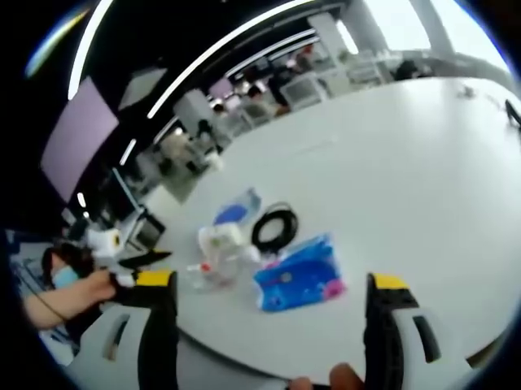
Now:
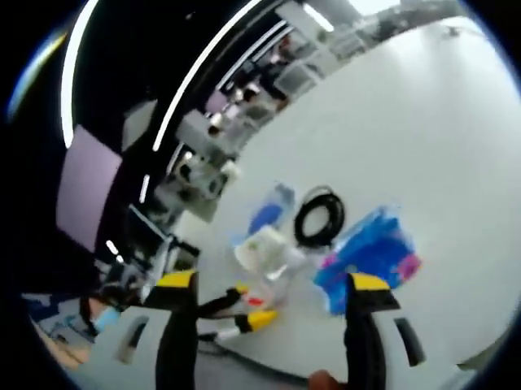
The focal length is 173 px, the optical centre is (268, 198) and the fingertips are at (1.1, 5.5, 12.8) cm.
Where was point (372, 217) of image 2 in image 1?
[317, 240]
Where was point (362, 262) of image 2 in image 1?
[297, 274]
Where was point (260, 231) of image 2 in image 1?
[224, 226]
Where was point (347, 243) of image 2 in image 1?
[289, 256]
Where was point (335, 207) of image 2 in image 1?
[290, 223]
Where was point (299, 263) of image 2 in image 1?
[248, 262]
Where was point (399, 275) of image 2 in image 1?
[323, 294]
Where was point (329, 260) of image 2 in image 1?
[271, 265]
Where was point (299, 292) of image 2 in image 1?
[242, 286]
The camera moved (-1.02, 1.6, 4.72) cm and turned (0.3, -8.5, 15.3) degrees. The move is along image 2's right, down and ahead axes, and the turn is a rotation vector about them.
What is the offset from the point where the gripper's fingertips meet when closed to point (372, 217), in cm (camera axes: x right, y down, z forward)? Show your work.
In image 1: (317, 240)
Lens distortion: too large to triangulate
Depth by eye ≈ 21.0 cm
Right of the camera ≈ 14.6 cm
Down from the camera ≈ 2.6 cm
Offset = (right, down, depth) - fingertips = (14.6, 2.6, 21.0) - (1.1, 5.5, 12.8) = (13.5, -2.9, 8.2) cm
Would the fingertips close on that exact spot? no
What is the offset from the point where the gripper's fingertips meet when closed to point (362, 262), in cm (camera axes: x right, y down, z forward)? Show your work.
In image 1: (297, 274)
Lens distortion: too large to triangulate
Depth by eye ≈ 17.8 cm
Right of the camera ≈ 11.5 cm
Down from the camera ≈ 7.9 cm
Offset = (right, down, depth) - fingertips = (11.5, 7.9, 17.8) - (1.1, 5.5, 12.8) = (10.4, 2.4, 5.0) cm
Would the fingertips close on that exact spot? no
